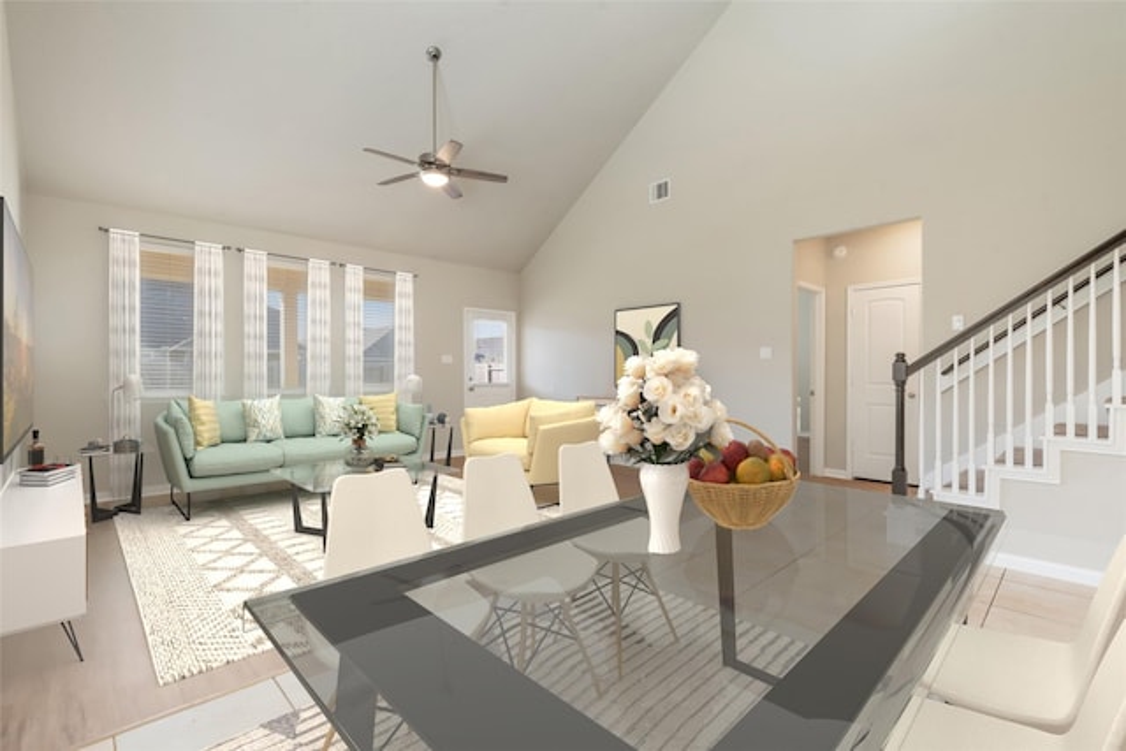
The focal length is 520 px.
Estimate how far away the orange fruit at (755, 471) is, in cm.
137.7
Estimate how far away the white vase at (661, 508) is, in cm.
146.6
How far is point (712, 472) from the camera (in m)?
1.402
